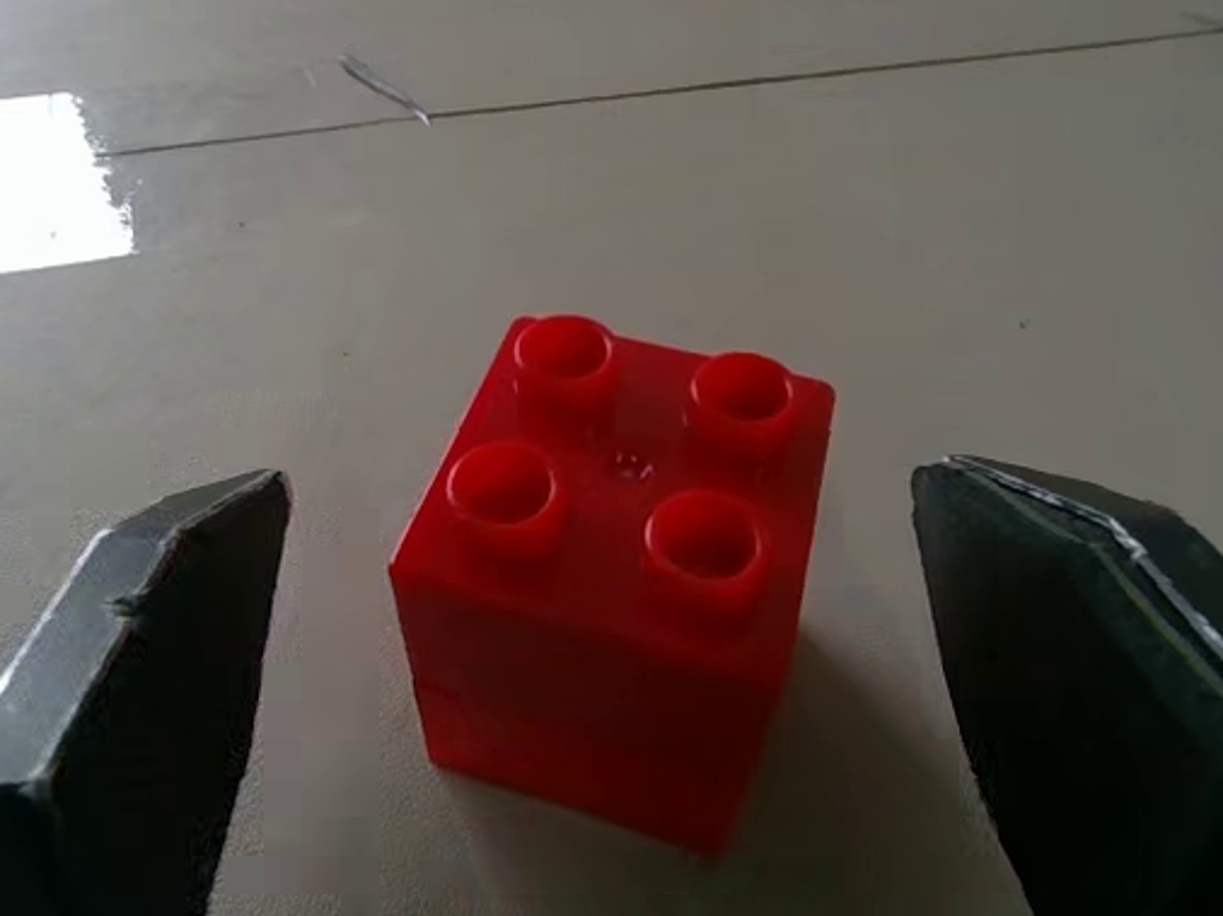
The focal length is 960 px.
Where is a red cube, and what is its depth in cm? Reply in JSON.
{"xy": [612, 571], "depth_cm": 8.2}
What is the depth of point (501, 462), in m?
0.084
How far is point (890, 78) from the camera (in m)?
0.213
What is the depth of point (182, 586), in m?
0.073
